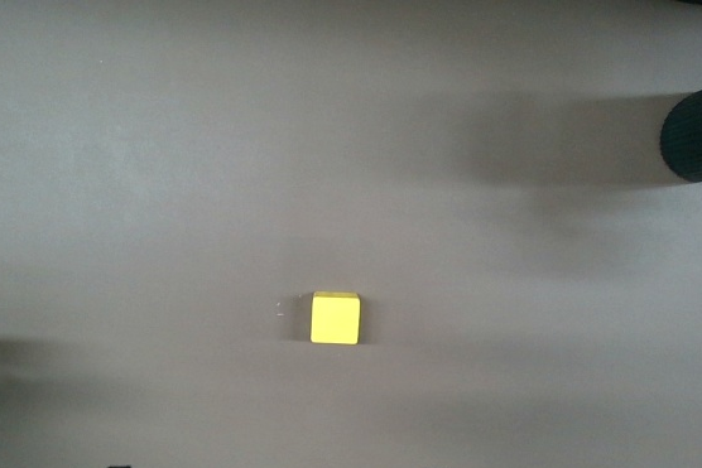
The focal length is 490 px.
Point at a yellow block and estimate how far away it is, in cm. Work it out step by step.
Location: (337, 309)
Endpoints: (334, 342), (337, 293)
Apparent size = √((337 - 334)² + (342 - 293)²) = 49 px
Real size ≈ 5.2 cm
Distance = focal length · real size / apparent size = 490 · 5.2 / 49 = 52.0 cm
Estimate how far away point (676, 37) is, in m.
0.513
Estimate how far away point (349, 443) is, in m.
0.591
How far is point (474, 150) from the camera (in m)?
0.536
